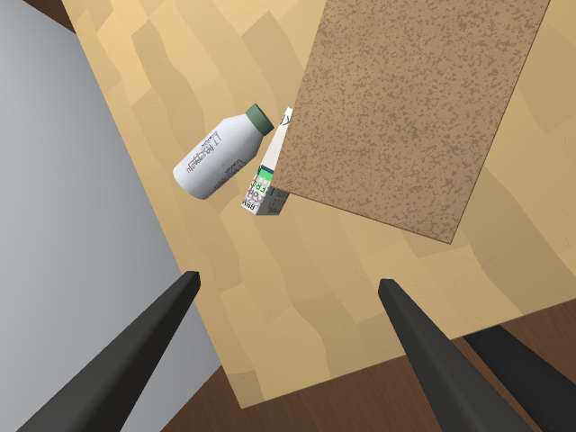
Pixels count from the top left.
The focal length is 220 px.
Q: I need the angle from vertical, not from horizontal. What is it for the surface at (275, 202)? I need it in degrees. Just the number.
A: 0
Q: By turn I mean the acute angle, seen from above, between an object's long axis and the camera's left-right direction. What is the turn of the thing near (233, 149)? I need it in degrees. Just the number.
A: 35
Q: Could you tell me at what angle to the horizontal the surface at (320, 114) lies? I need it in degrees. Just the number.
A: 0
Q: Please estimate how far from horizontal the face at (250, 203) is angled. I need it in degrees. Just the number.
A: 0
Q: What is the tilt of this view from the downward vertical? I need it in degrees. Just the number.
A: 18
